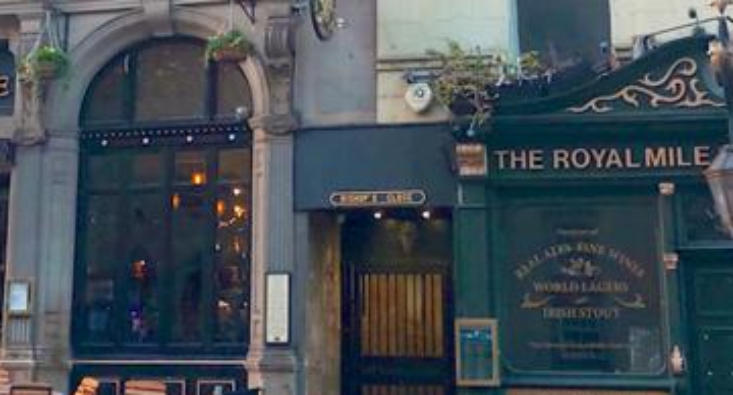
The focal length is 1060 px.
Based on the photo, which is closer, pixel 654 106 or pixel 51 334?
pixel 654 106

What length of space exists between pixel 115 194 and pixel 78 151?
69 centimetres

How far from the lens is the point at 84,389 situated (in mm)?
11950

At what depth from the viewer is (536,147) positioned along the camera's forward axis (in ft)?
35.2

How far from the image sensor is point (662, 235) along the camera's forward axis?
409 inches

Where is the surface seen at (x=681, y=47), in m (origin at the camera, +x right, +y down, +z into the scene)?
(3.15, -1.50, 10.35)

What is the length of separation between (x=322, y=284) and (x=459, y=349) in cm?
210

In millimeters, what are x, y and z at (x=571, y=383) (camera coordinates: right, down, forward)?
(2026, 1841, 10412)

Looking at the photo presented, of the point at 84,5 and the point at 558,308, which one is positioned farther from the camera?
the point at 84,5

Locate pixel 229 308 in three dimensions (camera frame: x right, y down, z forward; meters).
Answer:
(-1.56, 1.26, 12.35)

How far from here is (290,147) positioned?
1198 cm

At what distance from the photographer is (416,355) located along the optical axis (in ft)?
40.7

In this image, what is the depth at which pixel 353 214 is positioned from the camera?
12.4m

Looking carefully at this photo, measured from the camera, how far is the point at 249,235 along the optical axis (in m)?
12.4

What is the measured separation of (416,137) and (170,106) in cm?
327

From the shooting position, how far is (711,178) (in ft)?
29.0

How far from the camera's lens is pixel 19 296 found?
12.6 m

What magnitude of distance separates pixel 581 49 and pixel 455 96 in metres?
1.73

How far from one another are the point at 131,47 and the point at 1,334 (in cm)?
395

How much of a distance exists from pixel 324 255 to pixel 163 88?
2.90m

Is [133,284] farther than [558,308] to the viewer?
Yes
